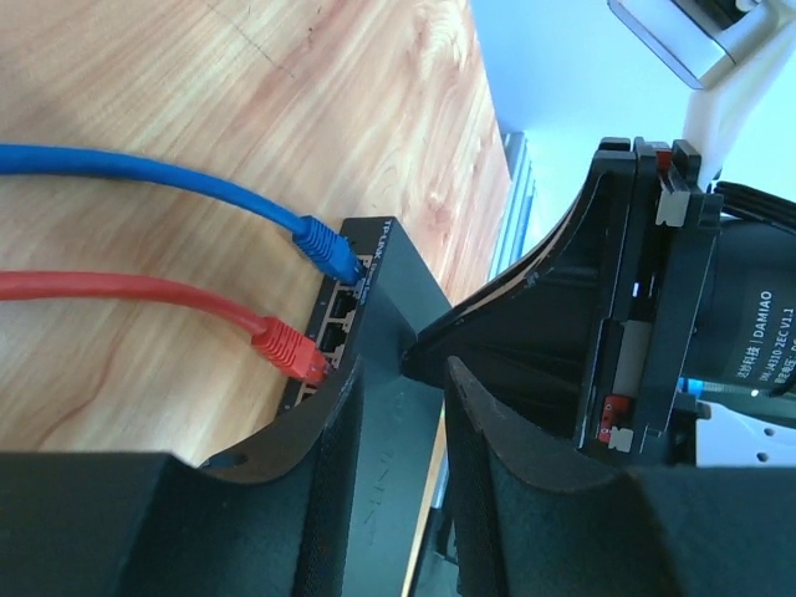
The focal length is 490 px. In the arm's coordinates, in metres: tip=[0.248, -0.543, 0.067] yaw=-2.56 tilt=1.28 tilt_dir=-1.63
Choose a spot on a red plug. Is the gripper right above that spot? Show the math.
Red plug: pixel (282, 345)
Where the gripper would land: (300, 361)
Offset right in the picture ≈ -0.010 m
Offset up in the picture ≈ 0.007 m
Picture right, in the arm's axes = (cos(yaw), sin(yaw)) = (cos(-2.56), sin(-2.56)) = (-0.836, -0.549)
Picture up, in the arm's axes = (-sin(yaw), cos(yaw)) = (0.549, -0.836)
Move = offset right · picture right + offset up · picture up = -0.010 · (-0.836, -0.549) + 0.007 · (0.549, -0.836) = (0.012, 0.000) m
Target = tip + move = (0.248, -0.543) + (0.012, 0.000) = (0.260, -0.543) m
Distance to move = √(0.012² + 0.000²) = 0.012 m
Lined up (within 0.02 m)? 0.012 < 0.02, so yes
